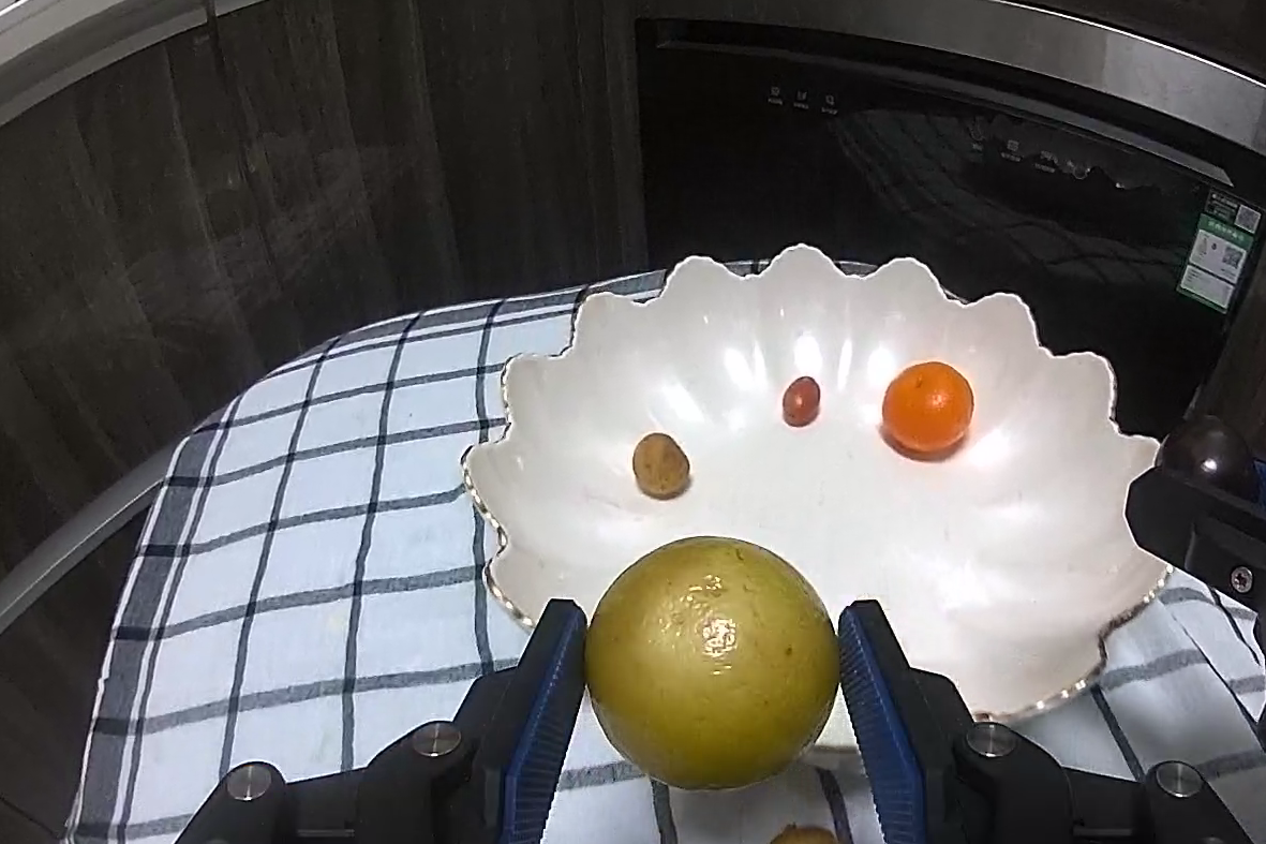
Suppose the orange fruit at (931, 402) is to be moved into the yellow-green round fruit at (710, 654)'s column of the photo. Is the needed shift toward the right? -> no
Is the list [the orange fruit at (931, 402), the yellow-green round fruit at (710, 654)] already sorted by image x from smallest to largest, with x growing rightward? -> no
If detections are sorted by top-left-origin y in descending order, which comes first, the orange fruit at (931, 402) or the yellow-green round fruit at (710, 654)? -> the yellow-green round fruit
